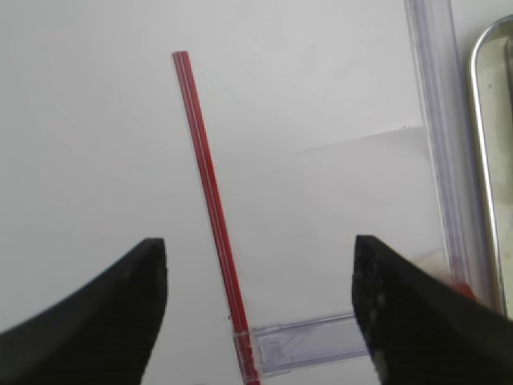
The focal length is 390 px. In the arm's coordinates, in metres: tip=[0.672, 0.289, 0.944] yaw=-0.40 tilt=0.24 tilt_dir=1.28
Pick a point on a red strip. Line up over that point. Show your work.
Red strip: at (180, 58)
Going straight down, the gripper lands at: (263, 182)
Offset right in the image ≈ -0.057 m
Offset up in the image ≈ 0.088 m
Image right, in the arm's axes = (cos(yaw), sin(yaw)) = (cos(-0.40), sin(-0.40)) = (0.921, -0.389)
Image up, in the arm's axes = (-sin(yaw), cos(yaw)) = (0.389, 0.921)
Move = offset right × image right + offset up × image up = -0.057 × (0.921, -0.389) + 0.088 × (0.389, 0.921) = (-0.018, 0.103) m
Target = tip + move = (0.672, 0.289) + (-0.018, 0.103) = (0.654, 0.392) m
Distance to move = √((-0.018)² + 0.103²) = 0.105 m
Lined up before the move (within 0.02 m)? 0.105 ≥ 0.02, so no
